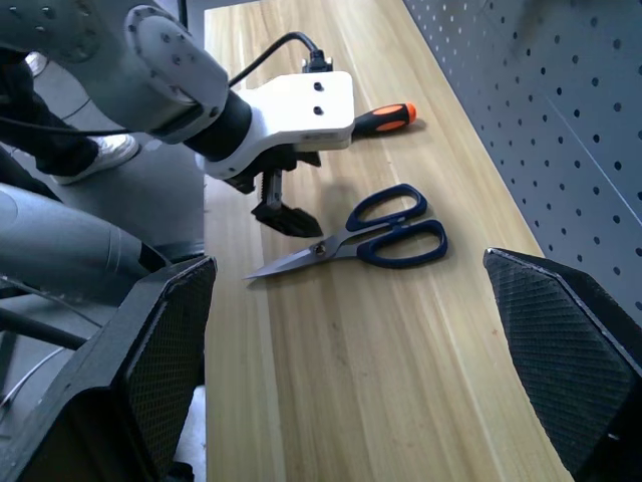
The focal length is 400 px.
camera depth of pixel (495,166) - 38.8 cm
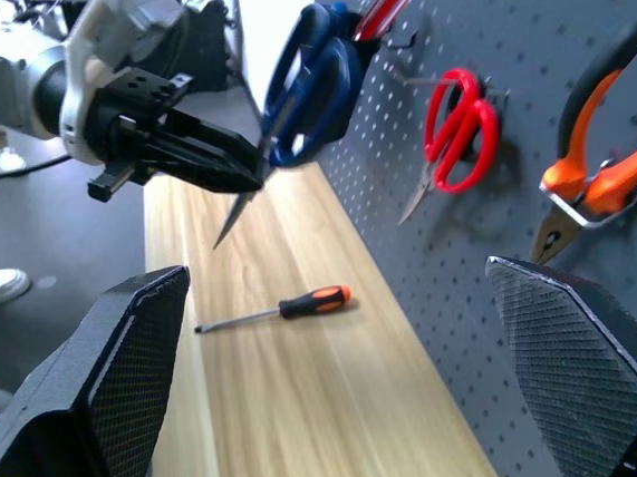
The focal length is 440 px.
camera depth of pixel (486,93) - 31.9 cm
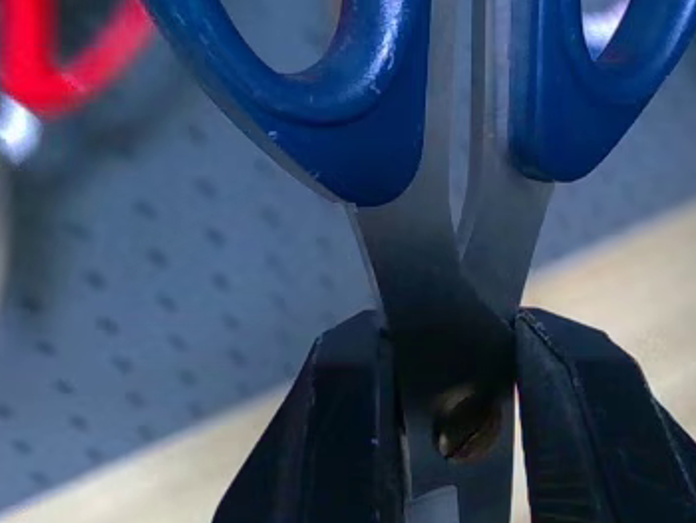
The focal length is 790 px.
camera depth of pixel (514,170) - 8.7 cm
